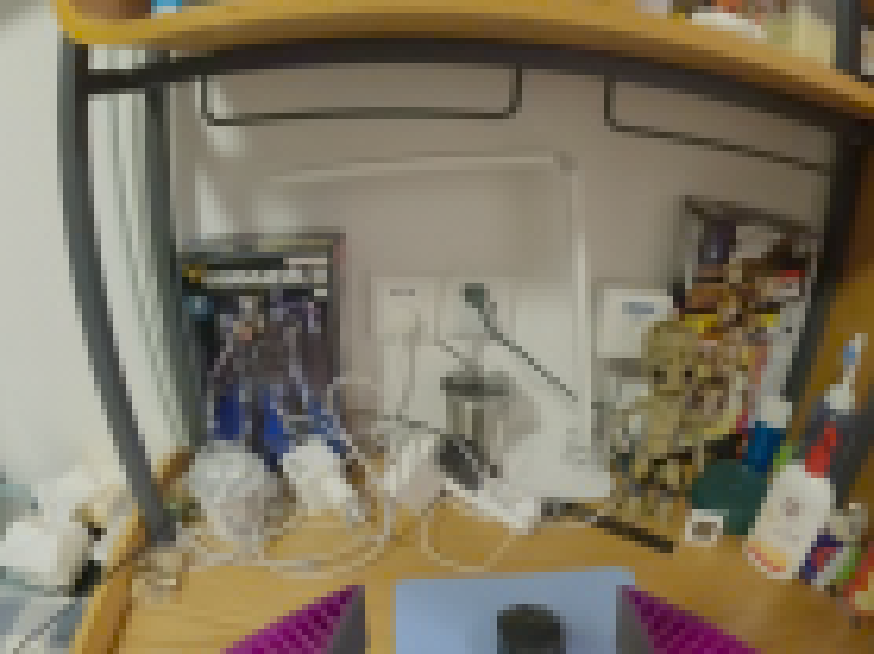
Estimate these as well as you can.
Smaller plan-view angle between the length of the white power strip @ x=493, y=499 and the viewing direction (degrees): 51
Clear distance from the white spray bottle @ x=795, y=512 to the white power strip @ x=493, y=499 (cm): 25
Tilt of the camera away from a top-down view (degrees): 66
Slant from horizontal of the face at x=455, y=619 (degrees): 0
